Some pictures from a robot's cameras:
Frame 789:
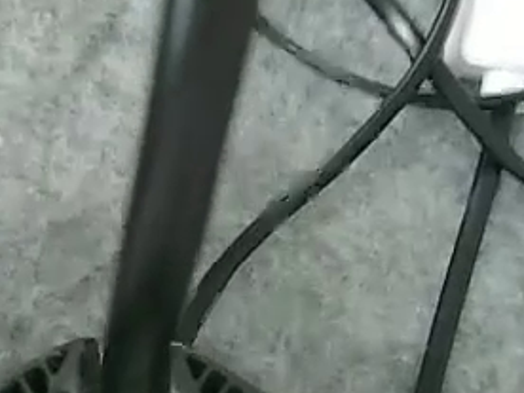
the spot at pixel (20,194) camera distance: 202 millimeters
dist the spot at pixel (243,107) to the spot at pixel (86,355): 108 millimeters
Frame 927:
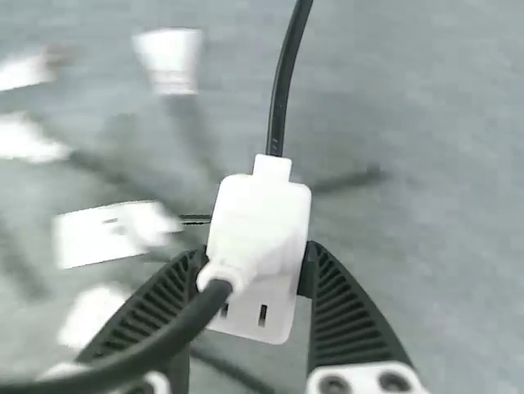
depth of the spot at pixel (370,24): 233 millimeters
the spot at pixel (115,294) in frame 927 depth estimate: 218 millimeters
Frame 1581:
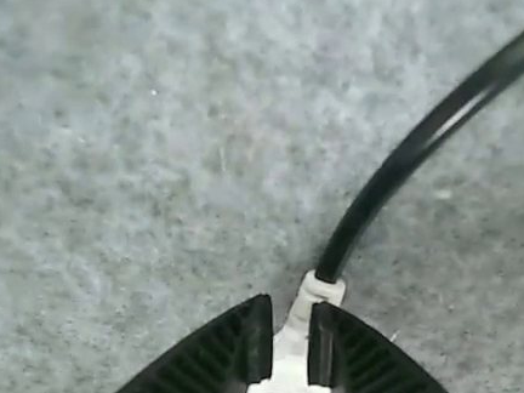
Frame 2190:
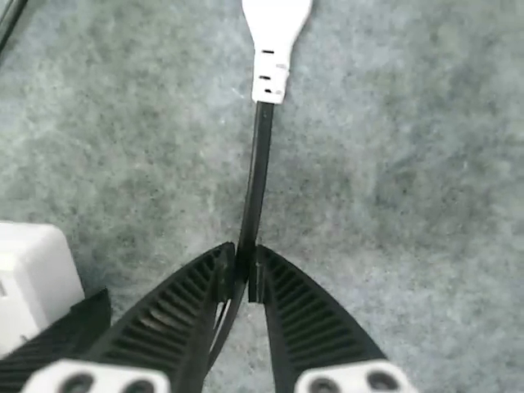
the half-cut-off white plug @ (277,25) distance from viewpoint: 109 millimeters
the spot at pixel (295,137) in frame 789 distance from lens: 213 millimeters
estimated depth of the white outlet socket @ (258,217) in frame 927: 123 millimeters
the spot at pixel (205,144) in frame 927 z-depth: 225 millimeters
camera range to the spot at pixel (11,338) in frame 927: 213 millimeters
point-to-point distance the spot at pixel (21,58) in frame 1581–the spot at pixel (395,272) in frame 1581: 86 millimeters
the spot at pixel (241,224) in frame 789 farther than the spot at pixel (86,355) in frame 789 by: 87 millimeters
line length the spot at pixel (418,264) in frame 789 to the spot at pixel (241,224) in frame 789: 43 millimeters
